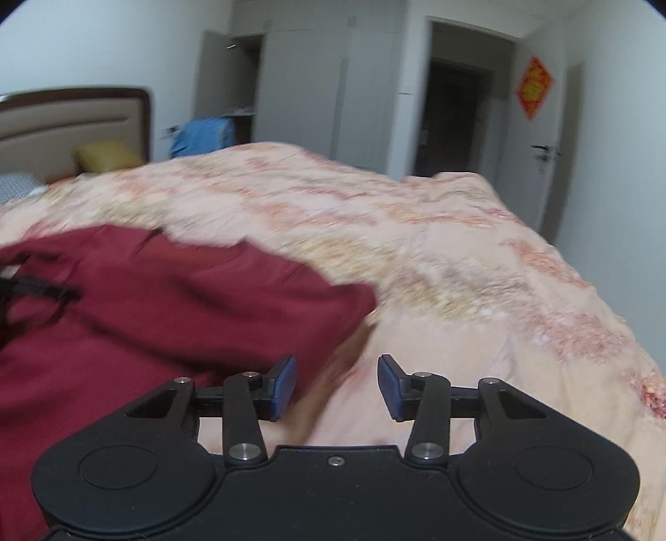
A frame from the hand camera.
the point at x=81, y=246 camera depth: 35.2 centimetres
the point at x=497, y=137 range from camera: 326.0 centimetres
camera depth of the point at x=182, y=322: 23.6 centimetres
